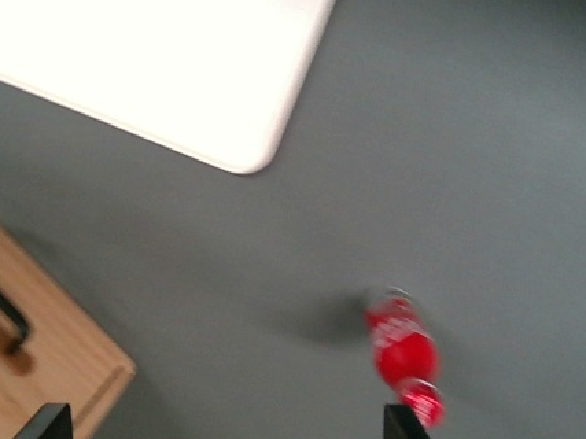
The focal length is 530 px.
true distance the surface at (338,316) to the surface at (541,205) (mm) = 230
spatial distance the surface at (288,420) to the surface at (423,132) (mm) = 348
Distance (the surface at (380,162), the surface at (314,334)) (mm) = 196
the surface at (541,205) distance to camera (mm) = 535
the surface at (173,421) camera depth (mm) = 606
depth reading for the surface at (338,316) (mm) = 568
